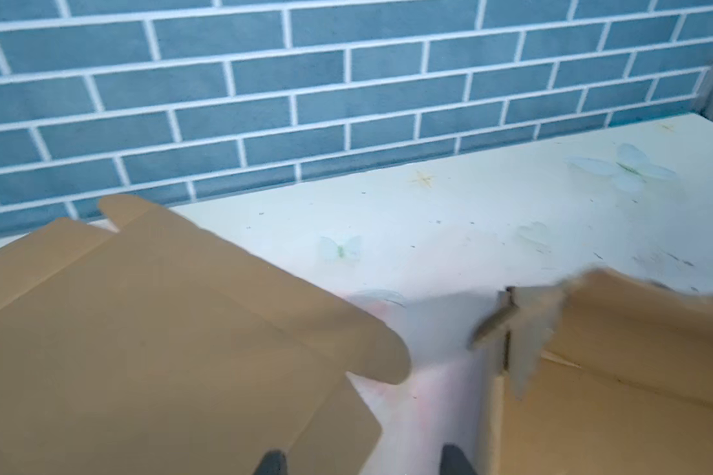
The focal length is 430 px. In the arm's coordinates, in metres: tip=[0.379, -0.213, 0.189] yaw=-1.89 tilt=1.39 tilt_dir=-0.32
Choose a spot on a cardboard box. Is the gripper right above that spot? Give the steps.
Cardboard box: at (132, 357)
Going straight down, the gripper lands: below the image
Error right in the image ≈ -0.162 m
Error up in the image ≈ 0.157 m
Image right, in the arm's axes = (cos(yaw), sin(yaw)) = (cos(-1.89), sin(-1.89)) = (-0.314, -0.949)
Image up, in the arm's axes = (-sin(yaw), cos(yaw)) = (0.949, -0.314)
Move = error right * image right + error up * image up = -0.162 * (-0.314, -0.949) + 0.157 * (0.949, -0.314) = (0.200, 0.104) m
Goal = tip + move = (0.379, -0.213) + (0.200, 0.104) = (0.579, -0.109) m
Length of the move = sqrt(0.200^2 + 0.104^2) = 0.225 m
Lined up (within 0.02 m)? 0.225 >= 0.02, so no
